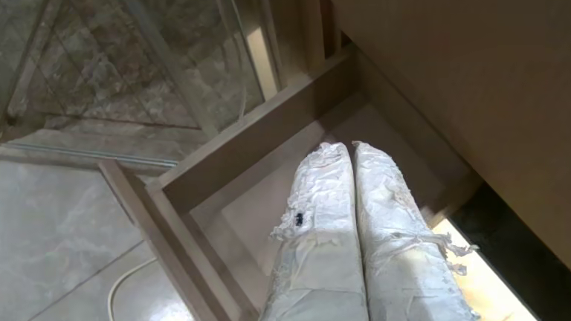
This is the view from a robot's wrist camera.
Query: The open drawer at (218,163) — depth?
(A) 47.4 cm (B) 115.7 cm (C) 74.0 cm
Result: (C)
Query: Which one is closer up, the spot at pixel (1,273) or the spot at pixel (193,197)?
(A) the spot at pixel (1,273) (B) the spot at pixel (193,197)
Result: (B)
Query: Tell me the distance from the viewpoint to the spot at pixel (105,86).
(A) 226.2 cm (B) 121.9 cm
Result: (B)
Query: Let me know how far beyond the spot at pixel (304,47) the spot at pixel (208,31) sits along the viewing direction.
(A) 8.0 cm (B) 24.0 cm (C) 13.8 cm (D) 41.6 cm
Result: (D)
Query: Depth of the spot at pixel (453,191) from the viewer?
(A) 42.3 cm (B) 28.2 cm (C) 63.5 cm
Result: (C)
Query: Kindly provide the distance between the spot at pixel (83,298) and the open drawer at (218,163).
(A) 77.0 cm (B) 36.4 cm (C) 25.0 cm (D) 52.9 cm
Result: (D)
